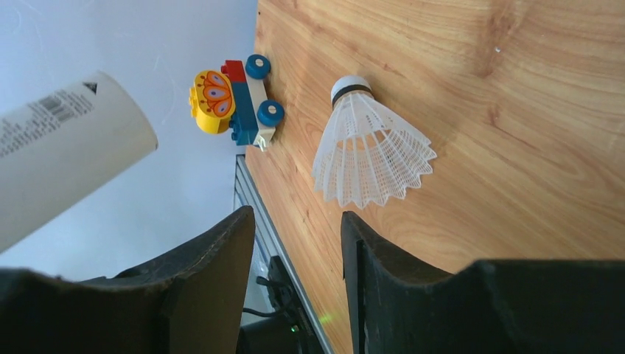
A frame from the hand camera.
Which object lies further away from the lens, the spot at <564, 127> or the spot at <214, 329>? Reply in plain English. Of the spot at <564, 127> and the spot at <214, 329>, the more remote from the camera is the spot at <564, 127>.
Which is the more distant of the spot at <318, 80> and the spot at <280, 69>? Reply in plain English. Given the spot at <318, 80> and the spot at <280, 69>, the farther one from the lens is the spot at <280, 69>.
Say which is more distant from the camera: the spot at <431, 212> or the spot at <264, 236>. Reply in plain English. Of the pair the spot at <431, 212> and the spot at <264, 236>, the one farther out is the spot at <264, 236>.
From where this photo was taken, how far away is the spot at <525, 231>? Reply in plain English. The depth of the spot at <525, 231> is 5.0 inches.
Measure the spot at <280, 69> to the spot at <214, 329>, straight line. Reply in plain English. Measured point to point, the spot at <280, 69> and the spot at <214, 329> are 11.6 inches apart.
